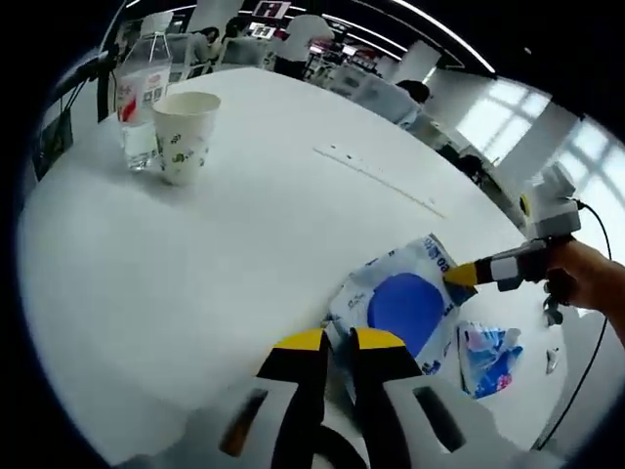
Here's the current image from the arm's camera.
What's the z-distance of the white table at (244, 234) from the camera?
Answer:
16.8cm
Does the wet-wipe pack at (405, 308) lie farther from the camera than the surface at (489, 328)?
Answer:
no
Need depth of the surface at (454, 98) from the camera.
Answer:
334.6cm
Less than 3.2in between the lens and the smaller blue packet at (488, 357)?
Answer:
no
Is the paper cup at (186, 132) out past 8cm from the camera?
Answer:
yes
